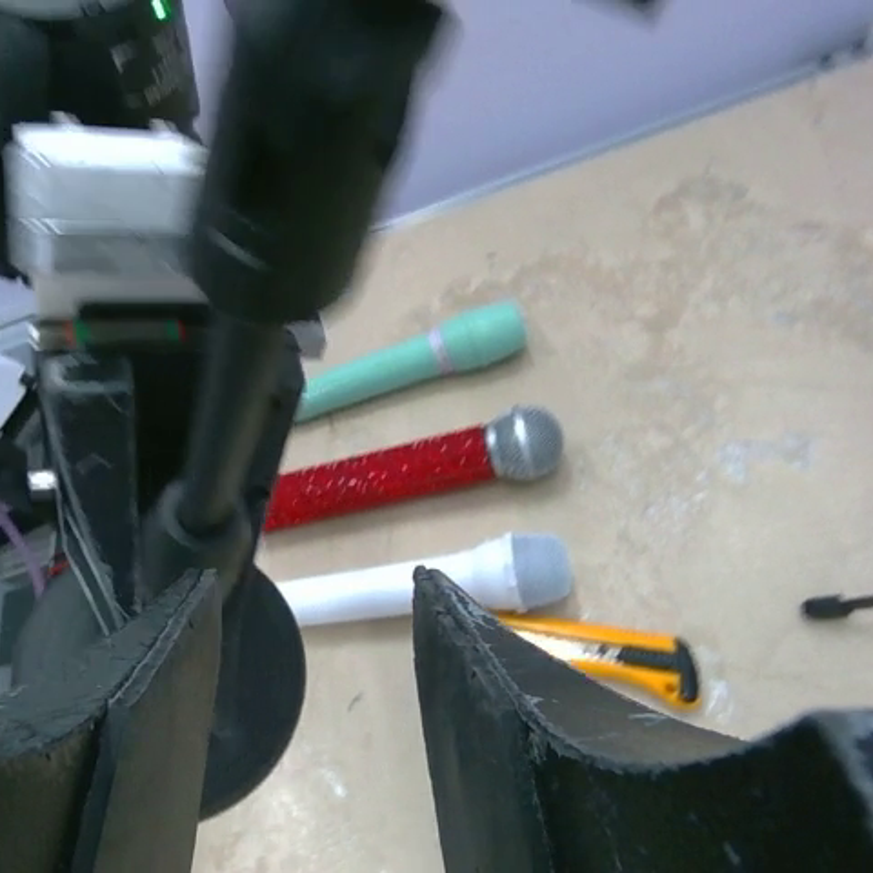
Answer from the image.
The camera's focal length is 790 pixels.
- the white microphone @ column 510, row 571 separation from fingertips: 13.5 inches
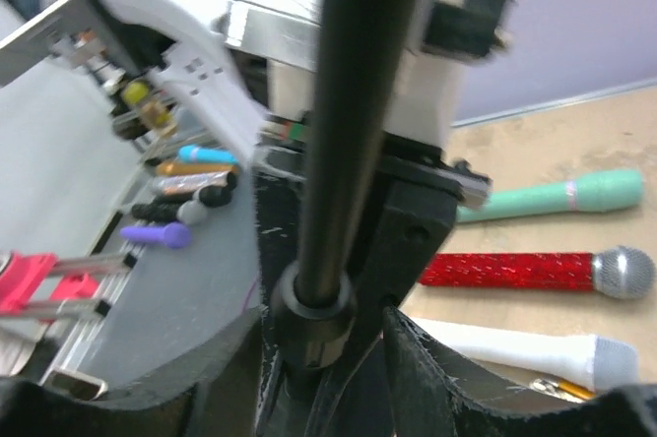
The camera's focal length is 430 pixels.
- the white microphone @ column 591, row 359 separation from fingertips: 12.3 inches
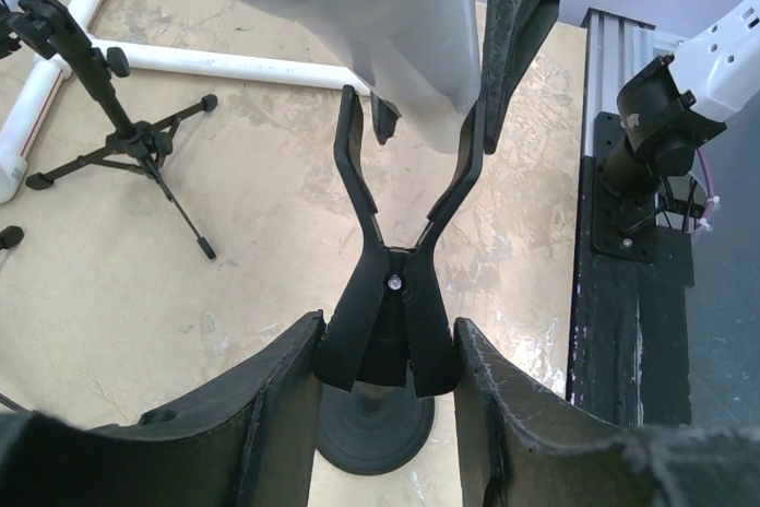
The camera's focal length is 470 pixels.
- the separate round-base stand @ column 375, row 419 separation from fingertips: 10.3 inches
